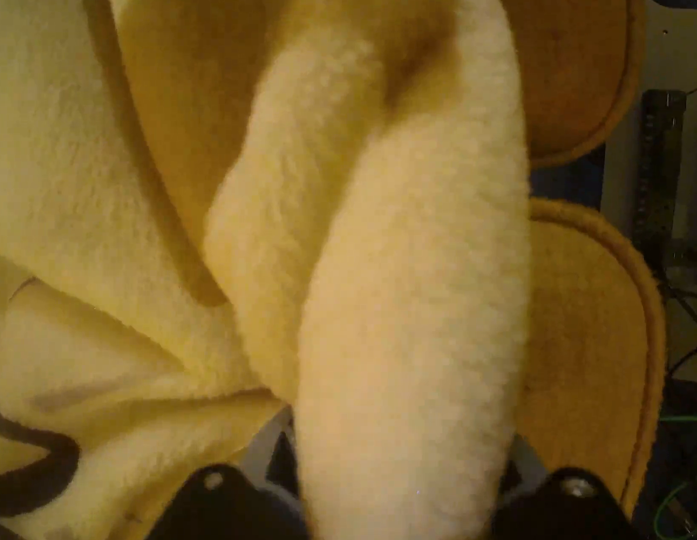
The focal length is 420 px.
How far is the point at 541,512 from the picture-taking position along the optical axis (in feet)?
0.212

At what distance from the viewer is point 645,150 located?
500mm

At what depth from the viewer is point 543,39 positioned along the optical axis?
120mm

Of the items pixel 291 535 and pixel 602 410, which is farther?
pixel 602 410

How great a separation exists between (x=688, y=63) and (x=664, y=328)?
1.909ft

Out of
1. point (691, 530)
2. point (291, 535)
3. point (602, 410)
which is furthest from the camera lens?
point (691, 530)

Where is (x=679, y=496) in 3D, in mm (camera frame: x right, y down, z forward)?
(584, 404, 588)

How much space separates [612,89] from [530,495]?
0.456 feet

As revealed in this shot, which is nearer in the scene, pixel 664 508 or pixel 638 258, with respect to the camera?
pixel 638 258

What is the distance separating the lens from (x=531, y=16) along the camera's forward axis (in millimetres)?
118

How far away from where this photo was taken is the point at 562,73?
125mm

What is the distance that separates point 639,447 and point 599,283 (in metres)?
0.060

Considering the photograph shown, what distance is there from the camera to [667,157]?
1.578ft

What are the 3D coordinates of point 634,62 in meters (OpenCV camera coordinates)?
(0.102, -0.077, 0.130)

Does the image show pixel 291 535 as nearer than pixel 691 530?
Yes

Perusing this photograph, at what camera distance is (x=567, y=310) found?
0.383 feet

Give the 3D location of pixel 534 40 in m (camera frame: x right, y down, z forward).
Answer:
(0.057, -0.073, 0.120)

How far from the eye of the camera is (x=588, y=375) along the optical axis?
114 mm

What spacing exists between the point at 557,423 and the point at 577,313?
34 millimetres

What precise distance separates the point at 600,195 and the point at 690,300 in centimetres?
19.5

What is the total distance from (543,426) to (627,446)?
0.036 m

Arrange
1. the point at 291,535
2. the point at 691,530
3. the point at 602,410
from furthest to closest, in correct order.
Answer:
1. the point at 691,530
2. the point at 602,410
3. the point at 291,535

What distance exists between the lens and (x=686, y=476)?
0.574 meters
